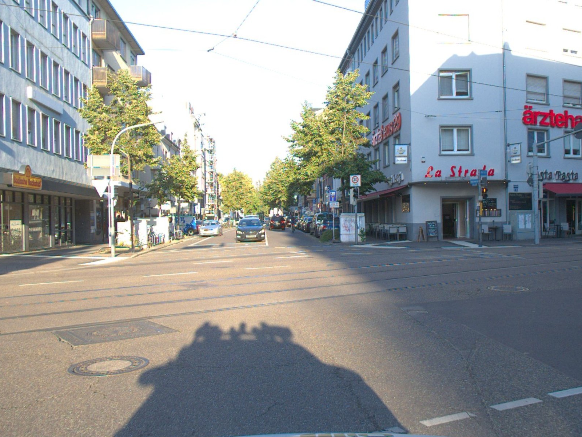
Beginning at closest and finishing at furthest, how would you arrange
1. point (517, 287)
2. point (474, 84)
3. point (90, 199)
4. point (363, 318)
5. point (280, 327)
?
point (280, 327), point (363, 318), point (517, 287), point (474, 84), point (90, 199)

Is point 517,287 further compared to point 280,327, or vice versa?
point 517,287

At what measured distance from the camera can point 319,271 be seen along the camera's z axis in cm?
1572

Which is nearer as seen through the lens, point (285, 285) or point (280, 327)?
point (280, 327)

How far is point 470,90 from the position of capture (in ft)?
111

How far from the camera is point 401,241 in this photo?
108 ft

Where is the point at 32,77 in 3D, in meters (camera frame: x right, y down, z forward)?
(-12.84, -6.66, 29.72)

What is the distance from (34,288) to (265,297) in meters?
5.73

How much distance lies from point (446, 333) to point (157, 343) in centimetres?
356

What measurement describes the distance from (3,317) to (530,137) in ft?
107

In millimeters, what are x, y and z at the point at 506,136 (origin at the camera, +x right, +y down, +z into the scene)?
(12617, -4579, 33802)

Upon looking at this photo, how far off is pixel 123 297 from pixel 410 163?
25201 millimetres

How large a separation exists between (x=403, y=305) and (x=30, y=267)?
15.3 metres

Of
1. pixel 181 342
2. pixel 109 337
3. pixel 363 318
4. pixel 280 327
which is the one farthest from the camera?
pixel 363 318

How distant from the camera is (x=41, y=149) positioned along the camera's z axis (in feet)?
99.3

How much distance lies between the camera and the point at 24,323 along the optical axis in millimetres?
8613

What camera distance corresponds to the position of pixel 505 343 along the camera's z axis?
6804mm

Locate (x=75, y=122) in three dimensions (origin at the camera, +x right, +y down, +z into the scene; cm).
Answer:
(-1295, -548, 3581)

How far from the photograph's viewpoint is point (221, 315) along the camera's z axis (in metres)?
8.98

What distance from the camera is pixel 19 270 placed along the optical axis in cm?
1955

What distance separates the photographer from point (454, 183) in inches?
1323

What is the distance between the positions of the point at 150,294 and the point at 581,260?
41.3 feet

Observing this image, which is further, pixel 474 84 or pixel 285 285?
pixel 474 84
